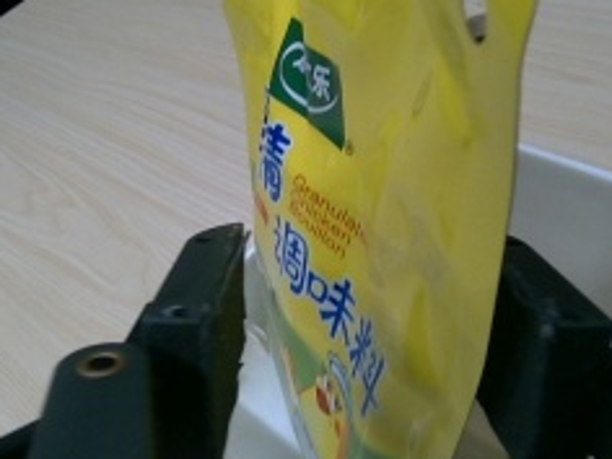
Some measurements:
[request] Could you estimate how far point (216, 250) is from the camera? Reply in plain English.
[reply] Close to 4 in.
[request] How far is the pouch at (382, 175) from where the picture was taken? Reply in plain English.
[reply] Looks like 3 in.
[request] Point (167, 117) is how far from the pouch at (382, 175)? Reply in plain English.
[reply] Just about 14 in.
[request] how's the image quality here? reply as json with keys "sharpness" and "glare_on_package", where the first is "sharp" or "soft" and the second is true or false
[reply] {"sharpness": "soft", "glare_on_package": true}
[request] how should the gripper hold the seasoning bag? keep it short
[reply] gently but firmly, without puncturing it
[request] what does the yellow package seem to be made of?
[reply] thin, shiny flexible plastic
